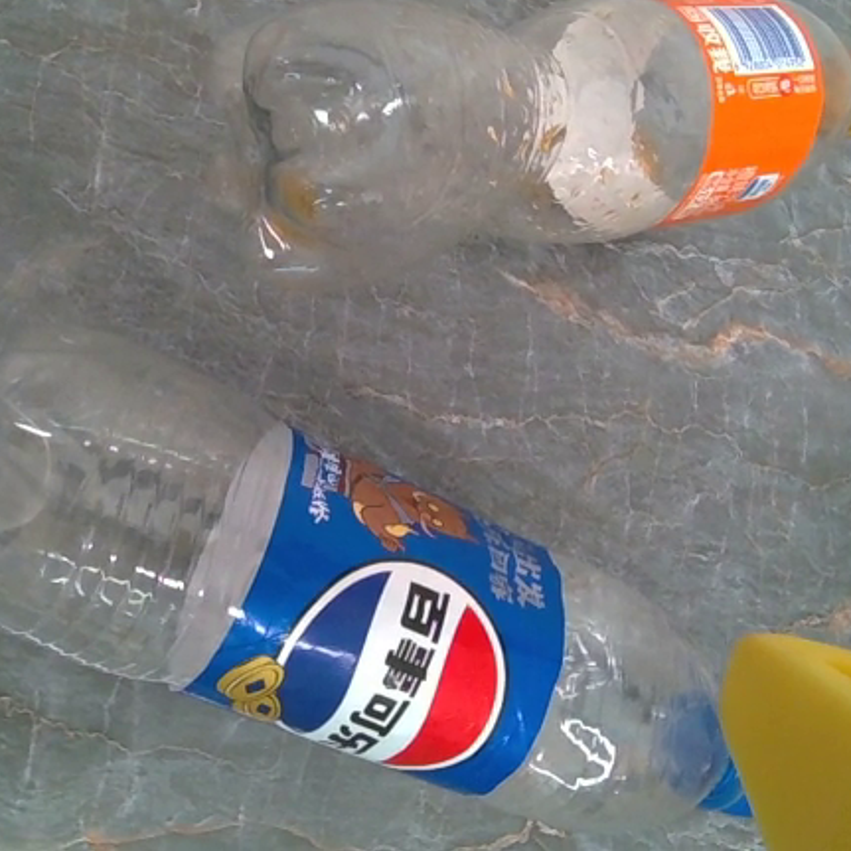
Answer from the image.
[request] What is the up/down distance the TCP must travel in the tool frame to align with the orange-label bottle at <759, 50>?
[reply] 6.2 centimeters up.
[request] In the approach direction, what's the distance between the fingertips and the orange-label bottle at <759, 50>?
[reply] Approx. 16.9 centimeters.
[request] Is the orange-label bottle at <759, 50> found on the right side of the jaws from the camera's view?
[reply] Yes.
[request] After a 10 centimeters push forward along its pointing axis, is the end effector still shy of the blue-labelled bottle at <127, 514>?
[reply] No.
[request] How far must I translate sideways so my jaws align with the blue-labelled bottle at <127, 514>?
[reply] 3.9 centimeters left.
